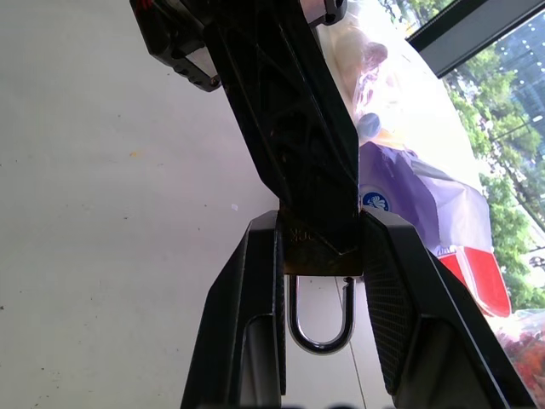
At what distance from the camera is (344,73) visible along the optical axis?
38.7 centimetres

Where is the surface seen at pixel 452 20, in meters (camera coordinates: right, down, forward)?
(0.427, -0.427, 0.767)

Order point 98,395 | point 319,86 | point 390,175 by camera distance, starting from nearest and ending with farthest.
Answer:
1. point 319,86
2. point 98,395
3. point 390,175

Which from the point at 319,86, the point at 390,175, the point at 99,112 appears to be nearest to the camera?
the point at 319,86

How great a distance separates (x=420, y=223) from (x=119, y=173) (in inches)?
8.89

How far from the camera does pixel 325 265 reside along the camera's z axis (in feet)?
0.298

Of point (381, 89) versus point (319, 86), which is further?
point (381, 89)

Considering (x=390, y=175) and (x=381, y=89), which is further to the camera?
(x=381, y=89)

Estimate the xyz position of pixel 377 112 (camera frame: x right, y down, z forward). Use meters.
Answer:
(0.120, -0.101, 0.367)

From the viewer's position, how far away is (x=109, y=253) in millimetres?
182

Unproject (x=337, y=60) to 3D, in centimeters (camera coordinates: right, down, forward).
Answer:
(8.2, -16.9, 39.2)

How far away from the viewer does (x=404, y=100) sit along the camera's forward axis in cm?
40.9

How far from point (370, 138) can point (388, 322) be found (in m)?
0.310

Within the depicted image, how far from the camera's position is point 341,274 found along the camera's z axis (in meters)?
0.091

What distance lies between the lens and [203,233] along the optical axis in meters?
0.224

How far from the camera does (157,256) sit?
19.9cm

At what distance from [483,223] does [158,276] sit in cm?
28.0

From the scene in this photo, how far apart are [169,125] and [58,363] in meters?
0.154

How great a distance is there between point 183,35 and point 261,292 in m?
0.081

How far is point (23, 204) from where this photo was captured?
0.540ft

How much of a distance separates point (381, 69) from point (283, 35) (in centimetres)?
33.4

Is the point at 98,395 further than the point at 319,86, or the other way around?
the point at 98,395

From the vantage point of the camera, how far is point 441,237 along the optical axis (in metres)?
0.279
